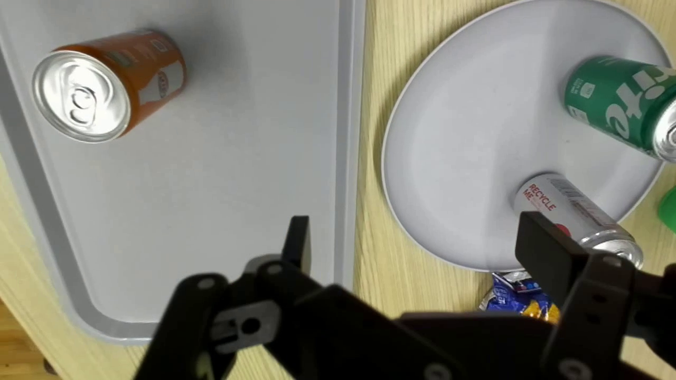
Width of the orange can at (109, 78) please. Around 6.0 centimetres
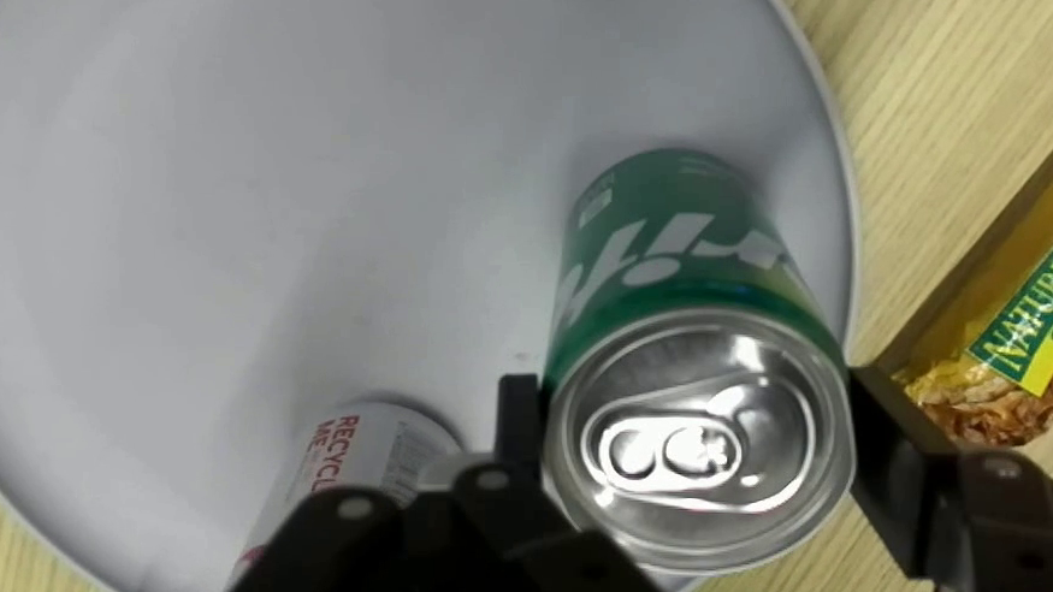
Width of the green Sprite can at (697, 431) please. Around 5.0 centimetres
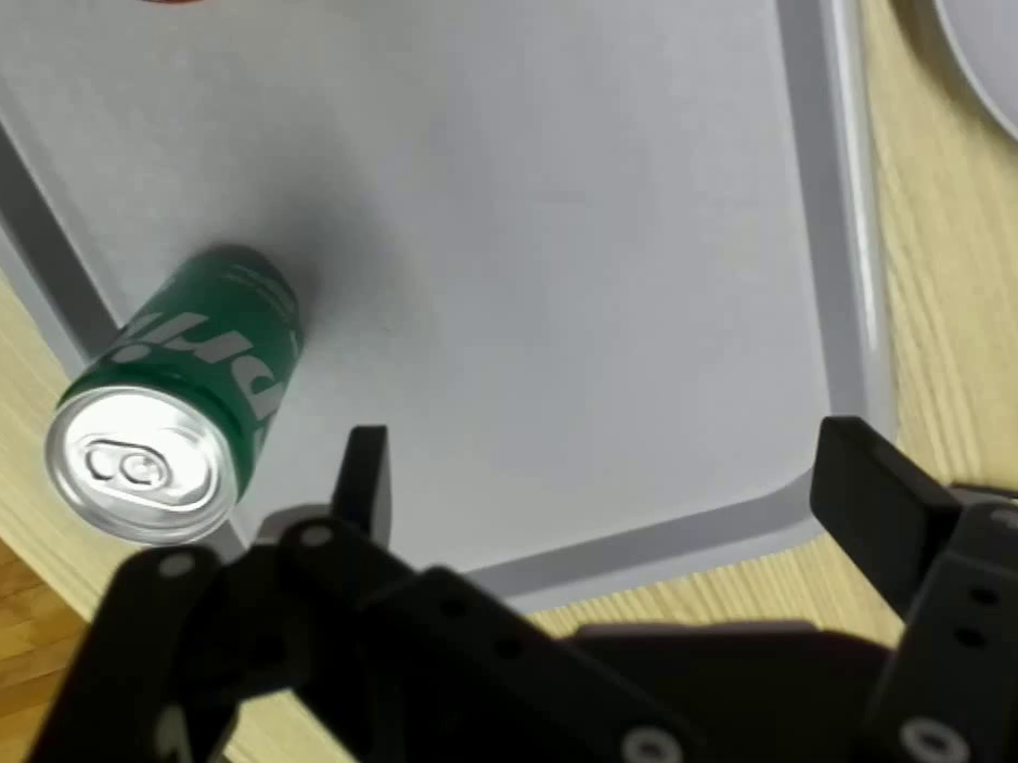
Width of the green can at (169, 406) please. Around 5.3 centimetres
